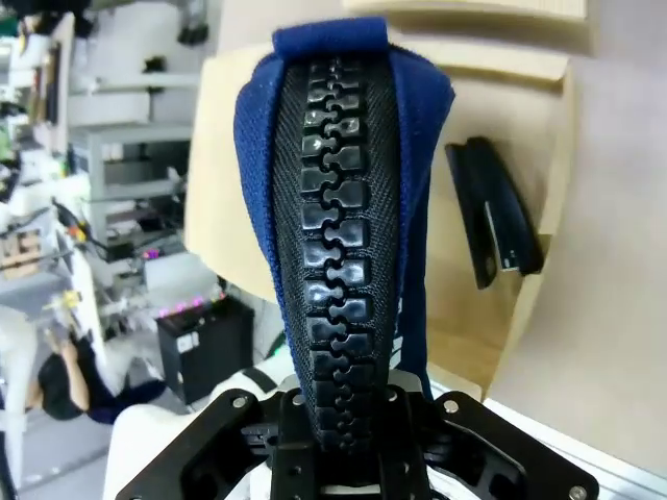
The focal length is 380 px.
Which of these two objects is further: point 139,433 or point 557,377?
point 139,433

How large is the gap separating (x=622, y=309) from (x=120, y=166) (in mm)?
2344

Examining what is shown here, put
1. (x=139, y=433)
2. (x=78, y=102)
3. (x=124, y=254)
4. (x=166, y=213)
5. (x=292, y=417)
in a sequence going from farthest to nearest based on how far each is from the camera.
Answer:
(x=78, y=102) > (x=166, y=213) > (x=124, y=254) > (x=139, y=433) > (x=292, y=417)

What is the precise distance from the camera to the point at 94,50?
10.005 feet

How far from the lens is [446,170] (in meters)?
0.32

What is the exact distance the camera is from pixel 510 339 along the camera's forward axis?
9.11 inches

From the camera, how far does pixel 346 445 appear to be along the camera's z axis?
85mm

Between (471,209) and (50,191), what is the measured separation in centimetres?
172.0

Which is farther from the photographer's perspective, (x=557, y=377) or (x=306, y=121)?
(x=557, y=377)

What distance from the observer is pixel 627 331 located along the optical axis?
0.780ft

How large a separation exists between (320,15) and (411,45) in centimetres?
19.5

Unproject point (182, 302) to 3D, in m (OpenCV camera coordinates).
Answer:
(-0.847, 0.252, 2.016)

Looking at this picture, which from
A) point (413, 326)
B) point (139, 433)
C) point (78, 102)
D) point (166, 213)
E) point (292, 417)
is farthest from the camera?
point (78, 102)

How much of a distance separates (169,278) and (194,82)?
41.18 inches

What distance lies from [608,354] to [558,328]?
0.172 feet

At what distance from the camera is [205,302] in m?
2.06

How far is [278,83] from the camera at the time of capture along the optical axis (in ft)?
0.24

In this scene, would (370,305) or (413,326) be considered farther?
(413,326)

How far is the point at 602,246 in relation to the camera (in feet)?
0.80

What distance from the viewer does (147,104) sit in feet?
7.90

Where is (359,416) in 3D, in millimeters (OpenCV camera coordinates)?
(6, 36, 82)

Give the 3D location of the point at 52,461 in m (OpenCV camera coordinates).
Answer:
(-2.286, 1.663, 2.149)

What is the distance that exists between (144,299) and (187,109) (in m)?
1.14
